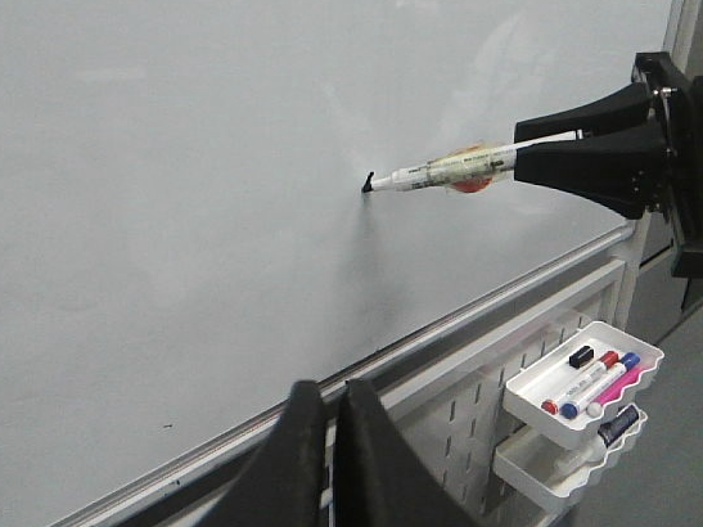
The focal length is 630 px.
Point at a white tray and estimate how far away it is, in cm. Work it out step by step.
Pixel: (528, 387)
Edges: (555, 349), (615, 414)
Size in pixels = √((615 - 555)² + (414 - 349)²) = 88 px
Real size ≈ 9.5 cm
Distance from the camera = focal length × real size / size in pixels = 630 × 9.5 / 88 = 68.0 cm
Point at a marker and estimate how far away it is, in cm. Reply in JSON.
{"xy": [480, 165], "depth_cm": 37.0}
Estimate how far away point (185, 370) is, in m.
0.345
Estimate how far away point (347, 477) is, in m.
0.089
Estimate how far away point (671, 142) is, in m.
0.321
